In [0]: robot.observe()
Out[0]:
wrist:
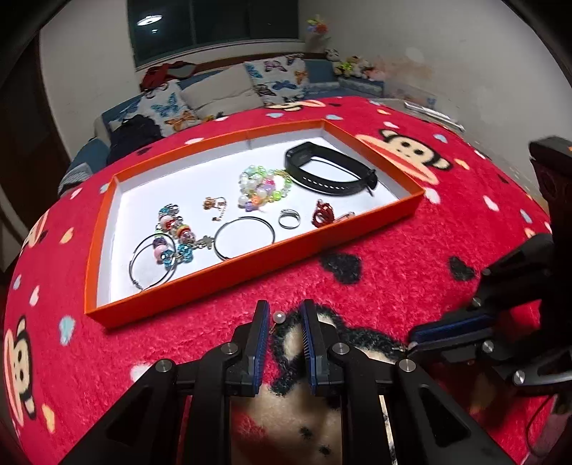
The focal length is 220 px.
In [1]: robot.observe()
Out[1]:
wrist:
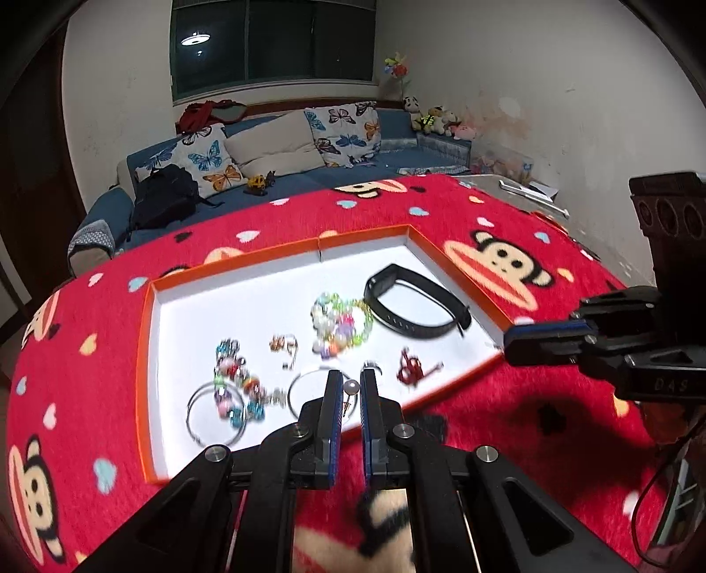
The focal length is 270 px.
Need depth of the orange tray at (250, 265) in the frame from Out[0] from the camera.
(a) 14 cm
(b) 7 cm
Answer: a
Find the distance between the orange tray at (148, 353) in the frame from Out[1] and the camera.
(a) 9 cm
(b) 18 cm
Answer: b
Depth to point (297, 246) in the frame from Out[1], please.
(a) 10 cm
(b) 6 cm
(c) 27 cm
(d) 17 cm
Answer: c
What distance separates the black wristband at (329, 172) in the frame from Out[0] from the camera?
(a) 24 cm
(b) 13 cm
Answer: a
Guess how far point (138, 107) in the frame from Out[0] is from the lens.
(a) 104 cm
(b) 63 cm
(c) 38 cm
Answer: a
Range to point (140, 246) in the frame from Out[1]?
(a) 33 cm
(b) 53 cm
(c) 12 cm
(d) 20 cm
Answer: a
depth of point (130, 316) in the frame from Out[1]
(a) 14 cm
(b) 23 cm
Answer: b
